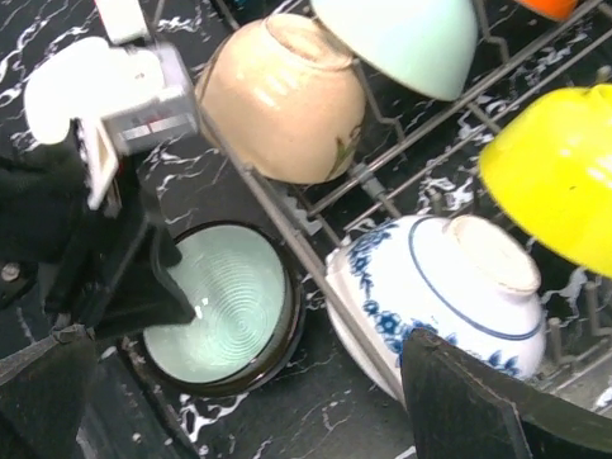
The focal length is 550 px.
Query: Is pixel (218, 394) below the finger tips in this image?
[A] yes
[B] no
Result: [A] yes
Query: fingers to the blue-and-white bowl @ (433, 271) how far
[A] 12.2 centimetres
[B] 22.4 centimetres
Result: [A] 12.2 centimetres
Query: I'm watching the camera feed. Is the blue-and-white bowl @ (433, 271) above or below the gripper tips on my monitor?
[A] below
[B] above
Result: [B] above
